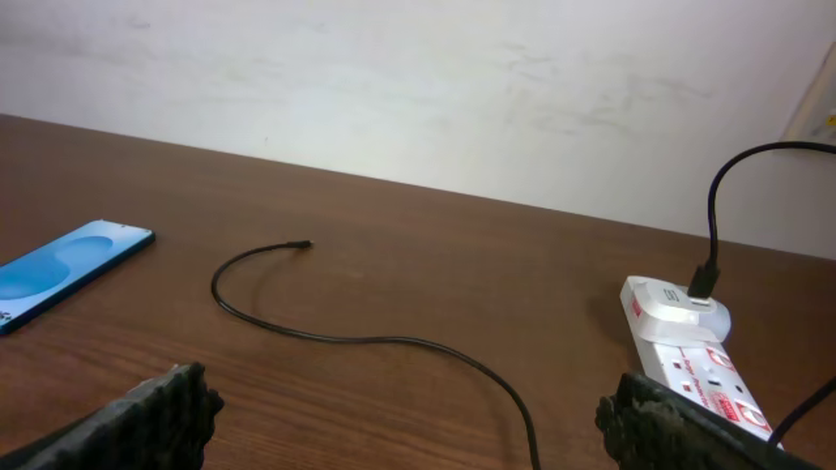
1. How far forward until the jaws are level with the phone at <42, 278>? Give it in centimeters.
23.3
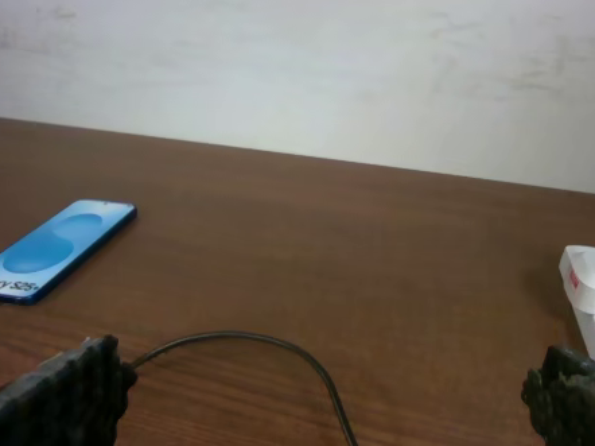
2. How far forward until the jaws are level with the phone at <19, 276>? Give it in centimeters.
23.3
